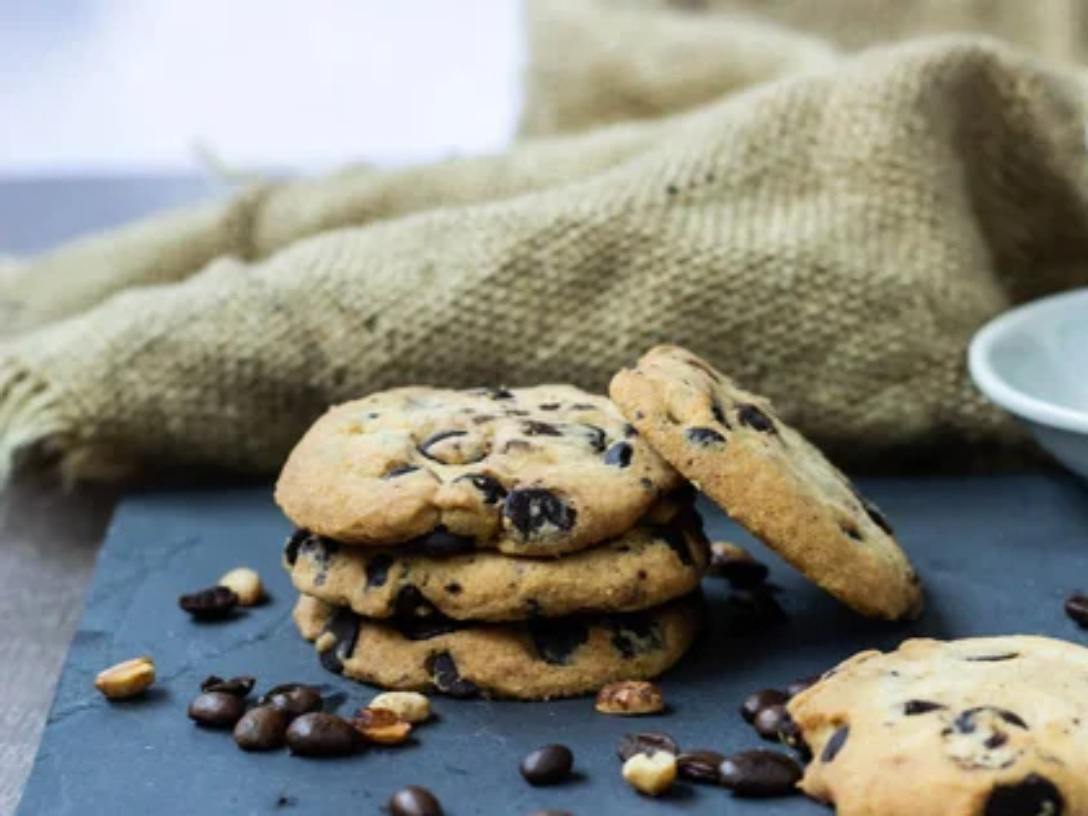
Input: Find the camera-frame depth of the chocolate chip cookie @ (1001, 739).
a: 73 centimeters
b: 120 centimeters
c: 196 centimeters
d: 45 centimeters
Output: d
